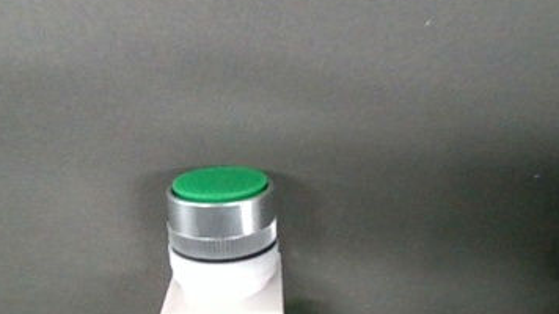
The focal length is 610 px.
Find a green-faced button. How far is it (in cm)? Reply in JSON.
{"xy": [217, 184], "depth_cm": 15.3}
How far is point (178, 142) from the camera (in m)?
0.168
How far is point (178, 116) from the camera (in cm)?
16.6
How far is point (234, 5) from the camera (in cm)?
15.7
